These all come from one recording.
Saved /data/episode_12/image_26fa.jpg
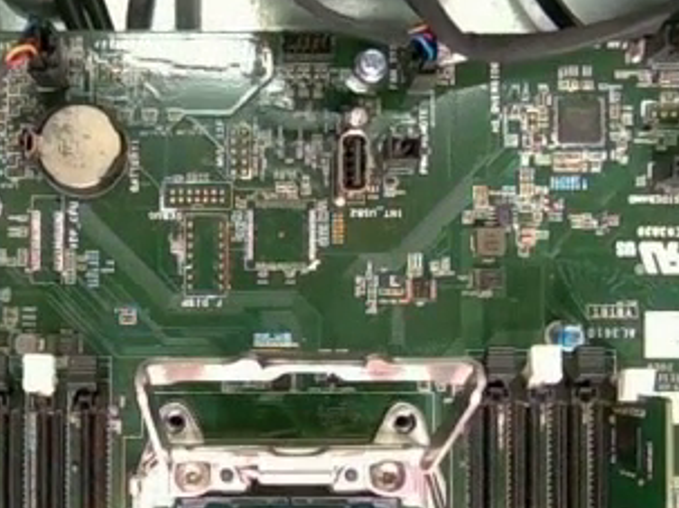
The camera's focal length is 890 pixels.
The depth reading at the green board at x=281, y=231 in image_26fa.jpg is 0.218m.
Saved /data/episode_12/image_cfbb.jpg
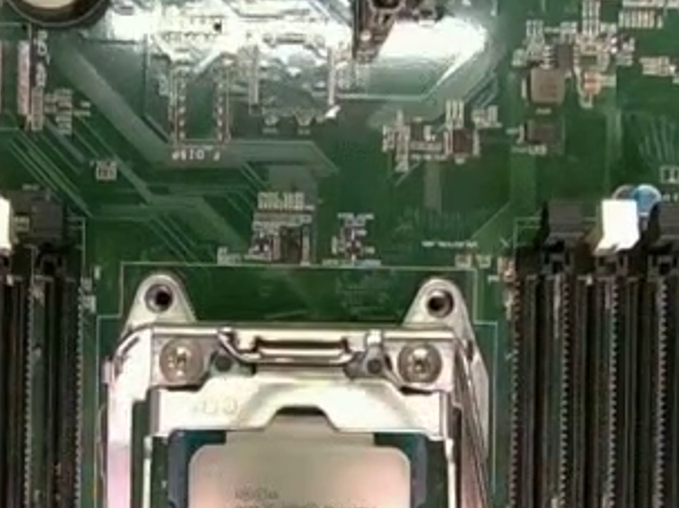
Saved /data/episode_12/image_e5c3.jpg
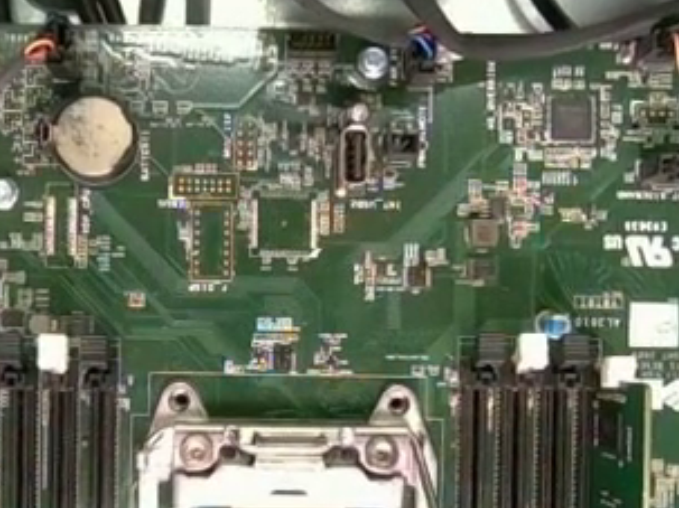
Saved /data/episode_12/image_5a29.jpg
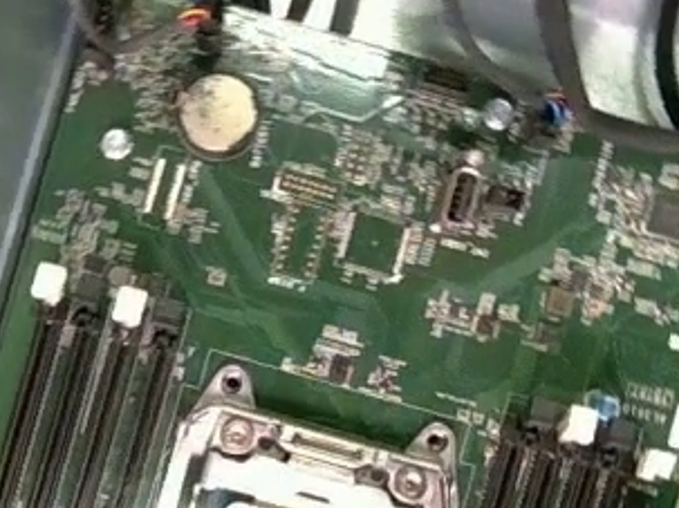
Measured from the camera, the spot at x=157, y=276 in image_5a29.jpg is 0.229m away.
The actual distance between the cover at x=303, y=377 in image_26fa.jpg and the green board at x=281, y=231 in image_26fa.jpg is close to 0.036m.
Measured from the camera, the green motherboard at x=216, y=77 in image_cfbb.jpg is 0.180m away.
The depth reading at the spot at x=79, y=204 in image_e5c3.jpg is 0.223m.
